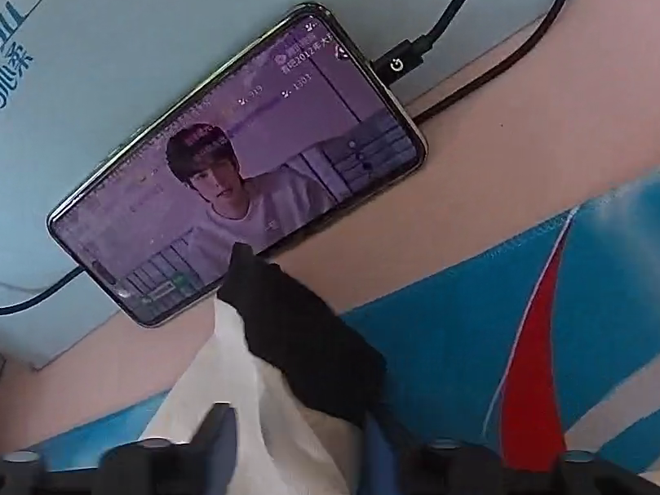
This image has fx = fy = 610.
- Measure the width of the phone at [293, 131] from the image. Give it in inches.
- Best guess: 2.9 inches.
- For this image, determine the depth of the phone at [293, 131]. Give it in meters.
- 0.228 meters, roughly.
